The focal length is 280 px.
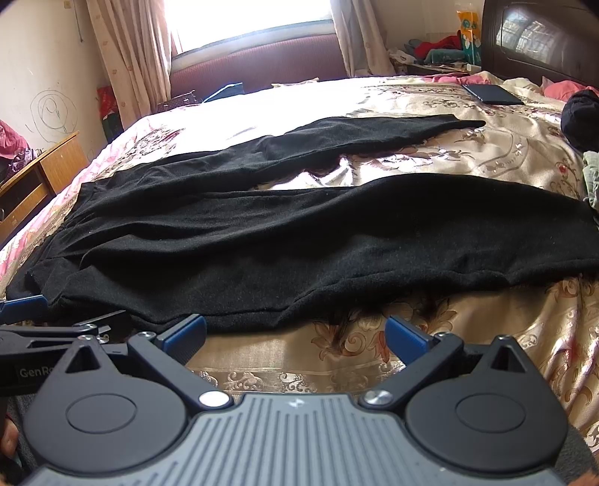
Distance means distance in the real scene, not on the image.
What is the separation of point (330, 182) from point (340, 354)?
22.7 centimetres

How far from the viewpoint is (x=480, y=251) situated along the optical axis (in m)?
0.200

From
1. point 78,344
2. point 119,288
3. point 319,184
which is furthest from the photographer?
point 319,184

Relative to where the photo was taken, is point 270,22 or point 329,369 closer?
point 329,369

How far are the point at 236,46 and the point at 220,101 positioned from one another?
1.180 m

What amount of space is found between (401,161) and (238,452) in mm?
394

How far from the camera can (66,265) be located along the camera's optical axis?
0.271m

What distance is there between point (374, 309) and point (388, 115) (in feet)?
1.678

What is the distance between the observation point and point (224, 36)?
185.0cm

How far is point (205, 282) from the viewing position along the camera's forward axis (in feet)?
0.765

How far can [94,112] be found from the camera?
1.763 m

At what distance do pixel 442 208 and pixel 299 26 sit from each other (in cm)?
226.7

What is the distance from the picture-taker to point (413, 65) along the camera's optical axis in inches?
57.04

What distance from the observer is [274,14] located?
1736 millimetres

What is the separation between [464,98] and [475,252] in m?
0.727

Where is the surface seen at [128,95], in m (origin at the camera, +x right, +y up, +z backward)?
(-1.382, 1.289, -1.747)

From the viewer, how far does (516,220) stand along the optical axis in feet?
0.718

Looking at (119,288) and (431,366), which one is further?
(119,288)

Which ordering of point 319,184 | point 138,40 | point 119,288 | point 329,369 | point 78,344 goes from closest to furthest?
point 78,344 < point 329,369 < point 119,288 < point 319,184 < point 138,40

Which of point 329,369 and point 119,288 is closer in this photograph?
point 329,369

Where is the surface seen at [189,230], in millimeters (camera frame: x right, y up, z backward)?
(-115, 23, -289)

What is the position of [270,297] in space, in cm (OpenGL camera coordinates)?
(-1.9, -3.7, -21.6)

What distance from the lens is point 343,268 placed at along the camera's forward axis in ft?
0.703
